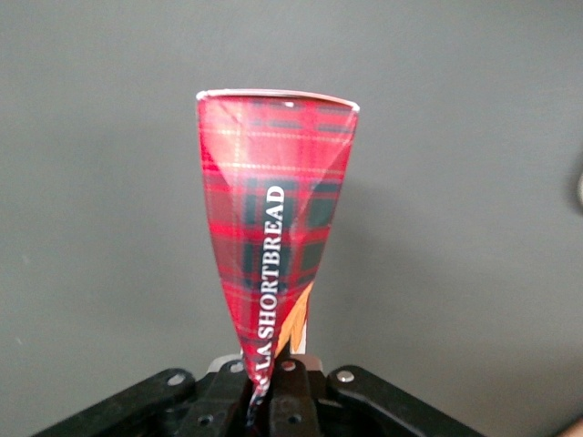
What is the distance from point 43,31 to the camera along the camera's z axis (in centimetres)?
34.4

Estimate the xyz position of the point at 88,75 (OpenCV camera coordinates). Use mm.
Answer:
(-205, -148, 351)

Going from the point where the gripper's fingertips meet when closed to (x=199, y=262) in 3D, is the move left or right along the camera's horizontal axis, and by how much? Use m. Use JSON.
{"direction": "left", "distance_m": 0.094}

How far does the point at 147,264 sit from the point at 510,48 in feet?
1.402

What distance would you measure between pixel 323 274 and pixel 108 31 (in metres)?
0.326

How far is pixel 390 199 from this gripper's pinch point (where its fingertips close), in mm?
242

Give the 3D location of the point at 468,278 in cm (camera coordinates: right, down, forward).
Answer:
(18.9, 5.9, 38.0)

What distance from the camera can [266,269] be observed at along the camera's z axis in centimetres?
9.5

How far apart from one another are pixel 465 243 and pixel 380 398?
31.6cm

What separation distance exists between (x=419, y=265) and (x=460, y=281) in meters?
0.049

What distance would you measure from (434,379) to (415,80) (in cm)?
33.3

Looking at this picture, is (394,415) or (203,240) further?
(203,240)

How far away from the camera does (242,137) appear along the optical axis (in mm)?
90

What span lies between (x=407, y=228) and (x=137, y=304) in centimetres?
32.0

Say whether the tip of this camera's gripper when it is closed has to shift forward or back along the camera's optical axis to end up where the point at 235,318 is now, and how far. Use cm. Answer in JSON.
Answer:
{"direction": "back", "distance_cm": 6.2}

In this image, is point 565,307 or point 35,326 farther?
point 35,326

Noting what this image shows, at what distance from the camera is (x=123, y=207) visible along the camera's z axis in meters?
0.384

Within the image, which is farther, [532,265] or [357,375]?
[532,265]

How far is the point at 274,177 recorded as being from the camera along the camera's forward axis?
91mm

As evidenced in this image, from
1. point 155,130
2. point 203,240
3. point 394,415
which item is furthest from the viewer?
point 203,240

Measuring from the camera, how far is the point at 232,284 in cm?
9.9

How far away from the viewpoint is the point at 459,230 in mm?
368

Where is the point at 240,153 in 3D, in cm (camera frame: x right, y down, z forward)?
(-1.4, -1.8, 9.1)

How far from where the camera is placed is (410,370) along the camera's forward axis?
41.4cm

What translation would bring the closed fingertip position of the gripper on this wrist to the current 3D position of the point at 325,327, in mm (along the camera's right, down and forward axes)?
(48, 67, 242)

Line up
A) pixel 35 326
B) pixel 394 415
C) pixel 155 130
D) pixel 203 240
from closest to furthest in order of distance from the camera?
pixel 394 415 < pixel 155 130 < pixel 203 240 < pixel 35 326

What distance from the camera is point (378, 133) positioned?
13.69 inches
